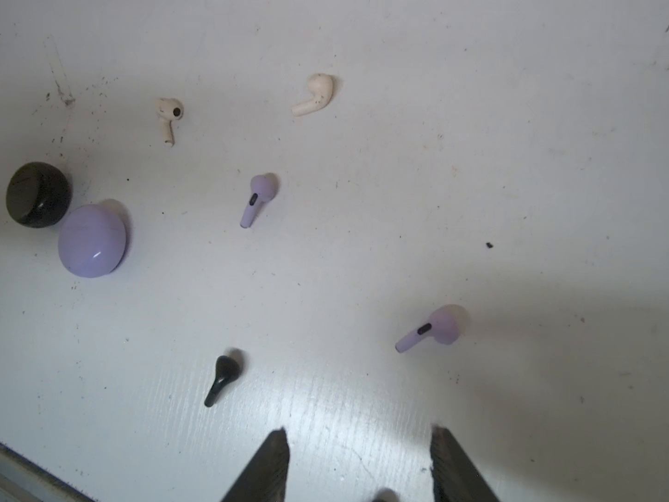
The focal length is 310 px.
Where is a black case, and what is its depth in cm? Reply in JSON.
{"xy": [38, 194], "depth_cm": 24.1}
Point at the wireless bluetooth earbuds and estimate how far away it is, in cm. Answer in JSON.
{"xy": [257, 197], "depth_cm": 20.2}
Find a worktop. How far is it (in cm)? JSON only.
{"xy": [552, 159], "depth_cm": 15.9}
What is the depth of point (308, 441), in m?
0.173
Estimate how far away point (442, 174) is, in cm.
17.3
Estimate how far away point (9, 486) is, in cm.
23.2
